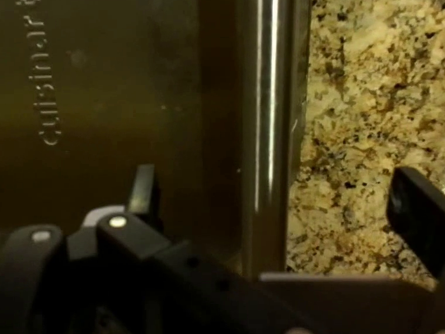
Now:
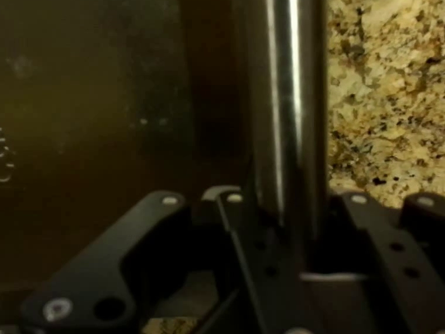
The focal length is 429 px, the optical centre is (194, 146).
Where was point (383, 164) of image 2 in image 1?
[354, 171]
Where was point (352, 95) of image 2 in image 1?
[332, 109]
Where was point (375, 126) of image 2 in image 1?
[349, 137]
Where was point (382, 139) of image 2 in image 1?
[354, 148]
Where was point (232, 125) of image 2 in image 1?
[230, 116]
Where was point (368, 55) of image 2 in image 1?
[346, 76]
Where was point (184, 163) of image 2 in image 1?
[191, 142]
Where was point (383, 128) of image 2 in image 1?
[355, 139]
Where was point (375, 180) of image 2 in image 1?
[346, 184]
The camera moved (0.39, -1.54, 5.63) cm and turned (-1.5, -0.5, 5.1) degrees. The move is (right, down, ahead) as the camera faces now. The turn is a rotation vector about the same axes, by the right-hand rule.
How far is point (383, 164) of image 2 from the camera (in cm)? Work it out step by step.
Same point in image 1: (354, 171)
Lens distortion: small
With the camera's turn undone = (354, 171) rotated by (1.5, 0.5, -5.1) degrees = (359, 145)
Shift in x = 359 - 383 = -24 px
Pixels from centre = 359 - 194 = 165 px
Depth = (focal length * move right - pixels from centre * move ahead) / shift = (429 * 0.39 - 165 * 5.63) / (-24) = (167.31 - 928.95) / (-24) = -761.64 / (-24) = 31.7 cm
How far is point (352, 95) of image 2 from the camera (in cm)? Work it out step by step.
Same point in image 1: (332, 109)
Lens distortion: small
With the camera's turn undone = (332, 109) rotated by (1.5, 0.5, -5.1) degrees = (332, 85)
Shift in x = 332 - 352 = -20 px
Pixels from centre = 332 - 194 = 138 px
Depth = (focal length * move right - pixels from centre * move ahead) / shift = (429 * 0.39 - 138 * 5.63) / (-20) = (167.31 - 776.94) / (-20) = -609.63 / (-20) = 30.5 cm
